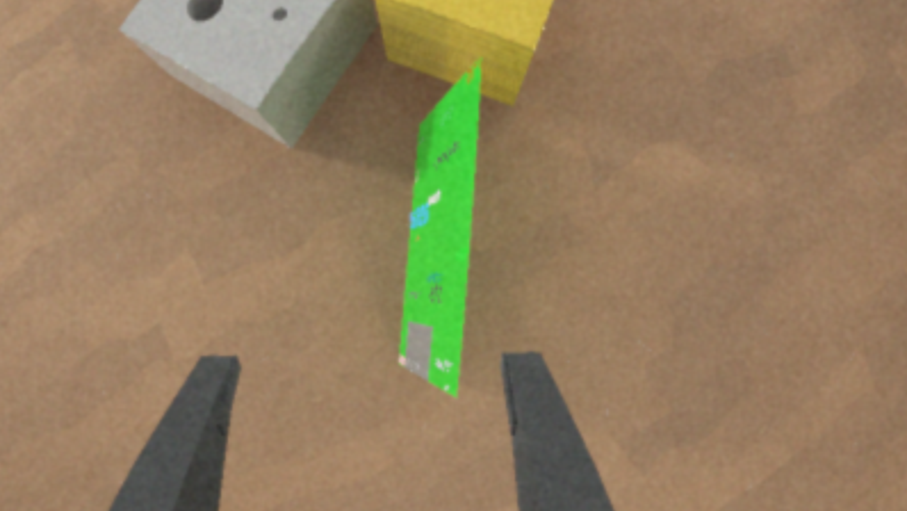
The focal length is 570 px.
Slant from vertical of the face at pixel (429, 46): 0°
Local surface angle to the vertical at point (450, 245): 16°
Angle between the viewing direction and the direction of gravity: 5°
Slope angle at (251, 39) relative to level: 0°
